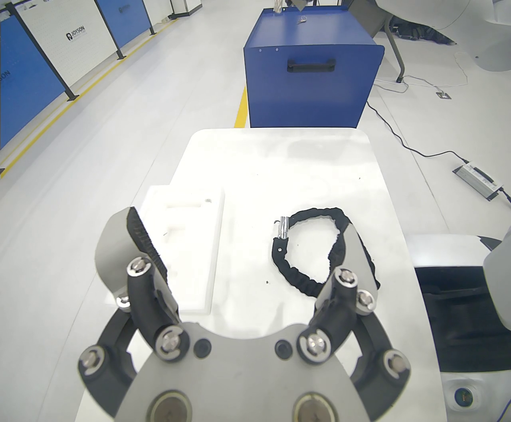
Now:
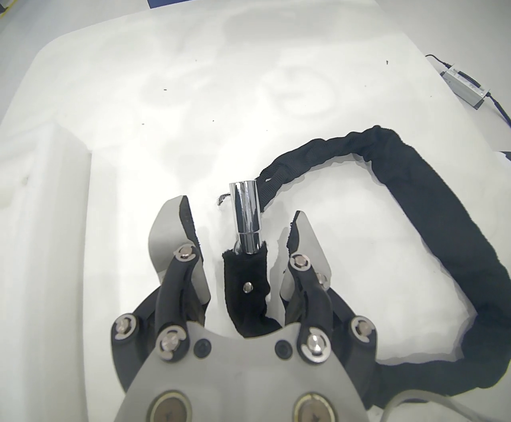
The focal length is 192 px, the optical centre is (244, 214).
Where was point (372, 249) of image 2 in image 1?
[326, 250]
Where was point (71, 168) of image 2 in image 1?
[222, 198]
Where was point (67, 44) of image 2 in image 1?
[209, 135]
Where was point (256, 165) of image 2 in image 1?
[289, 212]
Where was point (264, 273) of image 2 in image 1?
[285, 246]
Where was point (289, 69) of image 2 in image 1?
[312, 175]
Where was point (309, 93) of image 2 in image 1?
[318, 188]
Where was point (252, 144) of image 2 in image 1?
[290, 204]
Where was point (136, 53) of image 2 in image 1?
[245, 152]
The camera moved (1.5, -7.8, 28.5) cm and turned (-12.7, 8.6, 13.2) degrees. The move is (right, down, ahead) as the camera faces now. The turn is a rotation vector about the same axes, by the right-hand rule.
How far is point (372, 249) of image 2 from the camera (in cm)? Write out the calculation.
Match in image 1: (326, 250)
Lens distortion: small
With the camera's turn undone = (326, 250) rotated by (12.7, -8.6, -13.2) degrees = (294, 191)
Shift in x = 294 - 372 = -78 px
Pixels from centre = 294 - 244 = 50 px
Depth = (focal length * move right - pixels from centre * move ahead) / shift = (192 * 1.5 - 50 * 28.5) / (-78) = (288 - 1425) / (-78) = -1137 / (-78) = 14.6 cm
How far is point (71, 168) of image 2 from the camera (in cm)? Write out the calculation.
Match in image 1: (222, 198)
Lens distortion: too large to triangulate
Estimated depth: about 17.0 cm
